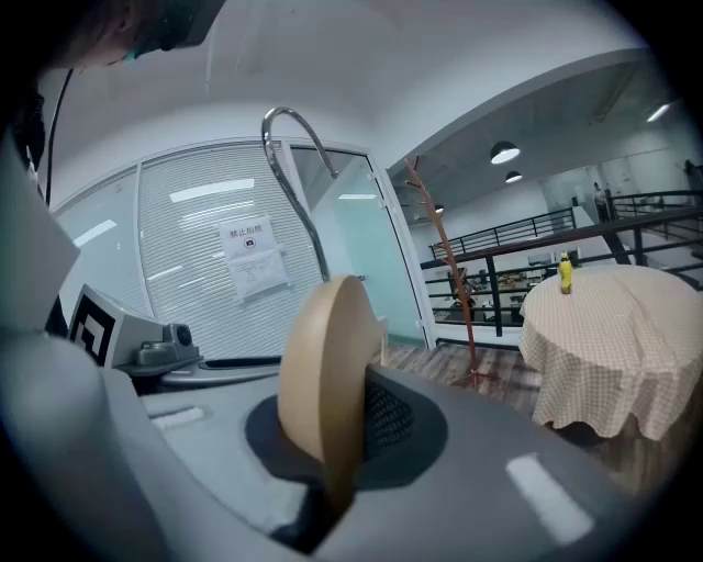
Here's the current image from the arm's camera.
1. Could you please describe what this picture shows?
A fisheye view from a gripper shows an indoor space with a curved shiny metal rod, glass panels with blinds and a posted notice, a wooden stand, black railings, and a round table with a checked cloth and a small yellow object on it.
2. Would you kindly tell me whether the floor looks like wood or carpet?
It looks like wood.
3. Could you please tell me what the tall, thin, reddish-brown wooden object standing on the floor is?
It appears to be a wooden coat rack.
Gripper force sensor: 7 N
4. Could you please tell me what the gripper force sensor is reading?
The gripper force sensor reads 7 N.
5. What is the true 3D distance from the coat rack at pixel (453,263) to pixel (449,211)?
7.3m
